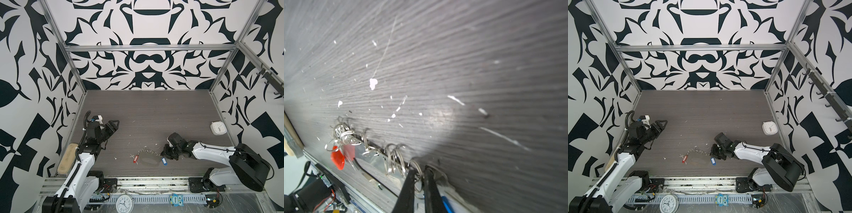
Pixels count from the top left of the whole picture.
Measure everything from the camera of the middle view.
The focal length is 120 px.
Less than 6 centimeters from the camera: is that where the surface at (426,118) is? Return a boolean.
false

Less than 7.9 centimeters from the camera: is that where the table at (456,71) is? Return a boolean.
true

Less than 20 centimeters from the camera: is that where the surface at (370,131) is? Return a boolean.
true

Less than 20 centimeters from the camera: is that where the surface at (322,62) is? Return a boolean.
true

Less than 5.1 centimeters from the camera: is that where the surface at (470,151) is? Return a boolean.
false

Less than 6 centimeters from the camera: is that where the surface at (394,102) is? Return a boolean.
false

